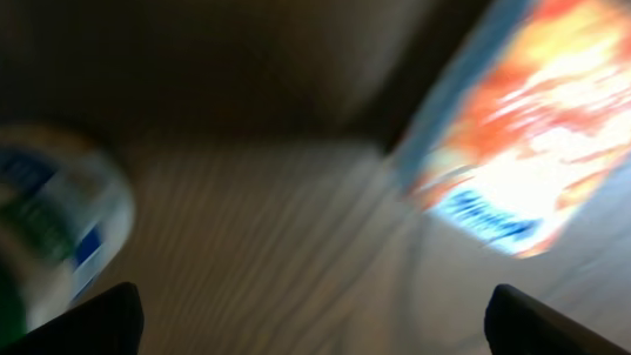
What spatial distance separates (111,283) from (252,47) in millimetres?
130

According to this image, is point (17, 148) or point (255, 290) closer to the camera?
point (17, 148)

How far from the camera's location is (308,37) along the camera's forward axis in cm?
12.9

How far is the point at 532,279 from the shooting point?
0.543ft

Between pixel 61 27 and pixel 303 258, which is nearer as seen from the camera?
pixel 61 27

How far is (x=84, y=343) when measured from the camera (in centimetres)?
7.5

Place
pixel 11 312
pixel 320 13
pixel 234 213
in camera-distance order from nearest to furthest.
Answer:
1. pixel 11 312
2. pixel 320 13
3. pixel 234 213

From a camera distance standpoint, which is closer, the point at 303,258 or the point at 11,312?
the point at 11,312

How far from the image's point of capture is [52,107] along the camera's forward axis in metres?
0.145

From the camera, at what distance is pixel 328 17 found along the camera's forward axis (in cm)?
12.6

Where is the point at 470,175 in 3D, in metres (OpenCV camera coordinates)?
(0.047, -0.001, 0.117)

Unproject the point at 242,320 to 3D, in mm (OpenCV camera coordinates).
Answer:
(-35, 68, 183)

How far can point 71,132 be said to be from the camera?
14.8 centimetres

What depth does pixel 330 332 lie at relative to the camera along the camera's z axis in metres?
0.184

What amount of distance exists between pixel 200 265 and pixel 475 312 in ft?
0.414

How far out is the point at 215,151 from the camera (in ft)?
0.487

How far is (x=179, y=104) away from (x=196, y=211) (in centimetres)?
4.5

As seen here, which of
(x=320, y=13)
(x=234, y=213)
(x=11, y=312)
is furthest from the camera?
(x=234, y=213)

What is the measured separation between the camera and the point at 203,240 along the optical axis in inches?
6.52

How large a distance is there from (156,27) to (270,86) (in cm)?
4.4

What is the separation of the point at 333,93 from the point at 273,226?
0.200 ft

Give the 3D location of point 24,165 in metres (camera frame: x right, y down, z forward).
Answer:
(-0.096, -0.004, 0.123)

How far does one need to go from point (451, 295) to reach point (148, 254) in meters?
0.137
